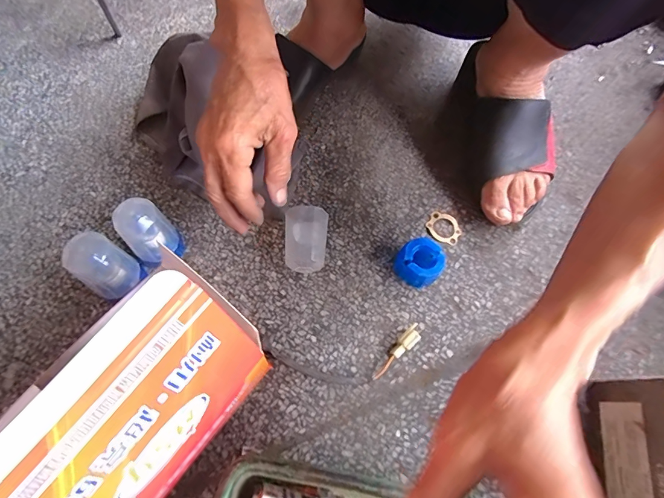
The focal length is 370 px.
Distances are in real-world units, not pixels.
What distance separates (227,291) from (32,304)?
0.632 feet

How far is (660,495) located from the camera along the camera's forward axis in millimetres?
291

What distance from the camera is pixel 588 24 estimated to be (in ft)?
0.77

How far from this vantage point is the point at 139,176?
0.42 metres

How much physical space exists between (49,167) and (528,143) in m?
0.54

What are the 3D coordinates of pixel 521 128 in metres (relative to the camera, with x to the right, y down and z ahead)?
(0.198, -0.129, 0.407)

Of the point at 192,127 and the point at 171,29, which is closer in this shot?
the point at 192,127

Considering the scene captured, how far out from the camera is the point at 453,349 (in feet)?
1.24

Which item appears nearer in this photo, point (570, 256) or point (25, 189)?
point (570, 256)

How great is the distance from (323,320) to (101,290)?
0.20m

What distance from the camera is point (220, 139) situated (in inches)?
10.12

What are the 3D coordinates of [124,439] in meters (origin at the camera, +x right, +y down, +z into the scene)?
(-0.098, 0.088, 0.170)

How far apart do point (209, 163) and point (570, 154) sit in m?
0.45

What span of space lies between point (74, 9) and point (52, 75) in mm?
138

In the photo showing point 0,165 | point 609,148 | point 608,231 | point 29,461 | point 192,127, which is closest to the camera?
point 29,461

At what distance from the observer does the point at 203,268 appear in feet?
1.25

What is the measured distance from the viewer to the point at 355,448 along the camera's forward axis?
0.34 meters

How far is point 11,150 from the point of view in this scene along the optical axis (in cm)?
41.7

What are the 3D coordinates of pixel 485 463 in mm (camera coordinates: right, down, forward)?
(70, 98, 180)

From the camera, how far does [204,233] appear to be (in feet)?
1.30

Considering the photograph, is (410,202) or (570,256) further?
(410,202)

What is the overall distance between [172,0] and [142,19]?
0.185 feet

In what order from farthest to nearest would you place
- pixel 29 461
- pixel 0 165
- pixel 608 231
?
pixel 0 165, pixel 608 231, pixel 29 461
